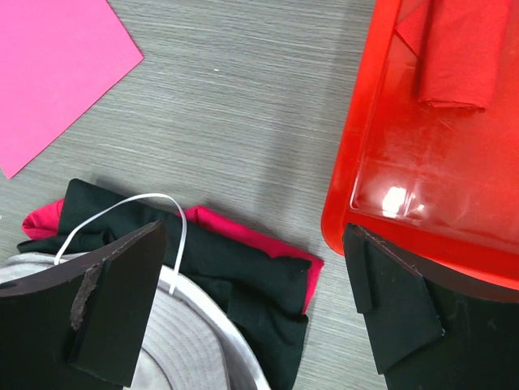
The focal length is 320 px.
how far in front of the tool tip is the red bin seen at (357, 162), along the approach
5.5 cm
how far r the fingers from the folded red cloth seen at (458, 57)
19.3 cm
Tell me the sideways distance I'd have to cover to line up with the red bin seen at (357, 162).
right: 6.1 cm
